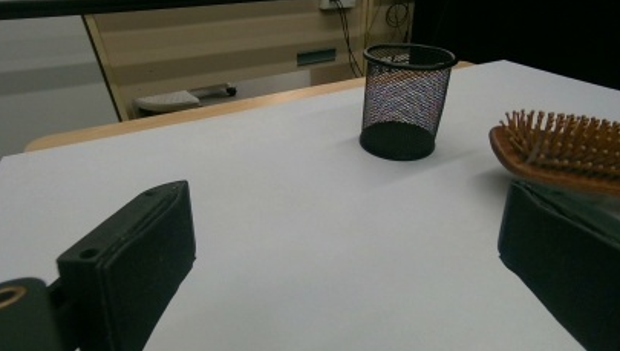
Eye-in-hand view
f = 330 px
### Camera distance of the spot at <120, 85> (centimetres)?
About 128.4 cm.

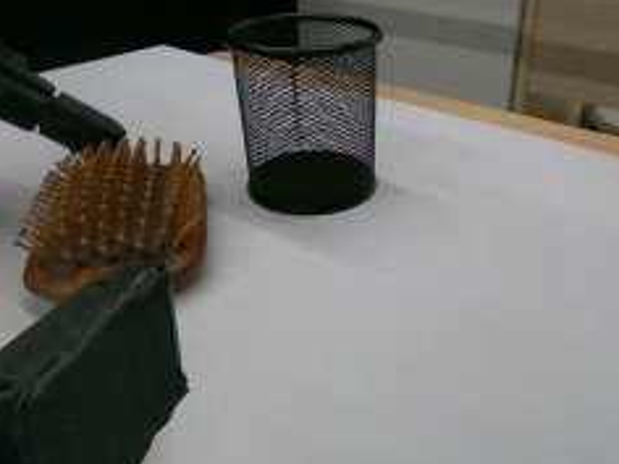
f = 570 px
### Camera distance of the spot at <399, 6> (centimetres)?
About 159.3 cm.

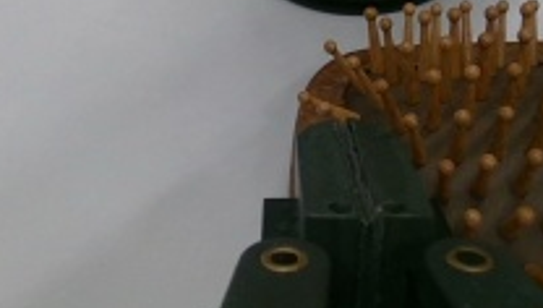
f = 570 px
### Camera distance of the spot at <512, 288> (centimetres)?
About 6.2 cm.

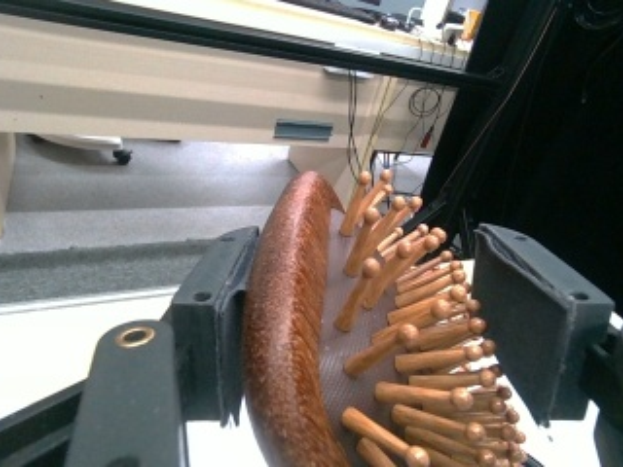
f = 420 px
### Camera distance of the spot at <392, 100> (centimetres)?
About 148.5 cm.

